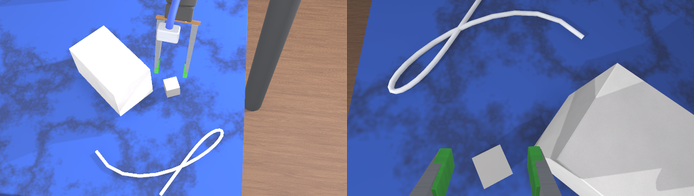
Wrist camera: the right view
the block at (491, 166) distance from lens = 17.1 cm
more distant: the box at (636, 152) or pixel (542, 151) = pixel (542, 151)
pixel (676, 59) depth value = 29.0 cm
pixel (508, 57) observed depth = 24.4 cm
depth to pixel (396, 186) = 17.8 cm
